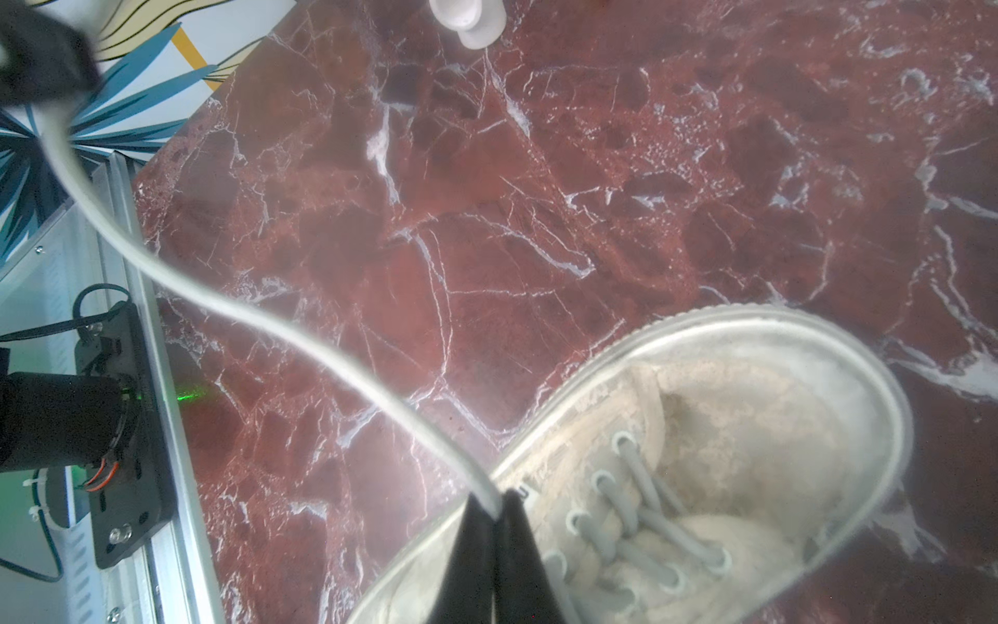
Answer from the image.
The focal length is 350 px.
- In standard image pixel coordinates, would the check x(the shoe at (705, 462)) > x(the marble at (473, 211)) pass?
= yes
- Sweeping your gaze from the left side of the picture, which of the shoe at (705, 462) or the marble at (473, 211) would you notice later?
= the shoe
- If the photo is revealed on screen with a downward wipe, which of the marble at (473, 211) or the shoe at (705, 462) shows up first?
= the marble
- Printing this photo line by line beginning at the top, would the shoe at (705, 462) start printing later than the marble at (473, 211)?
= yes
